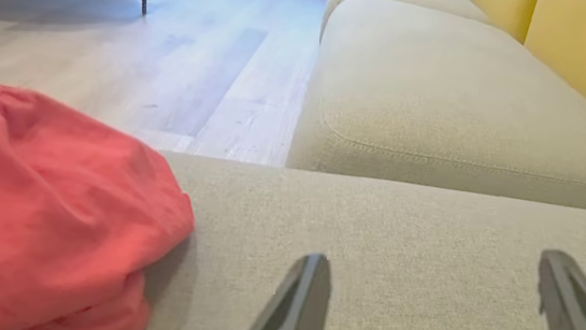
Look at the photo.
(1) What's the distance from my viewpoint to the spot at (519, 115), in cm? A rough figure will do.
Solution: About 76 centimetres
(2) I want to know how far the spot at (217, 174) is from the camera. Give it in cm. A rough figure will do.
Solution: About 46 centimetres
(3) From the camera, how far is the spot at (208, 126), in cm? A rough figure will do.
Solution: About 150 centimetres
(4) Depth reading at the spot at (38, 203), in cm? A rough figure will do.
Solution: About 24 centimetres
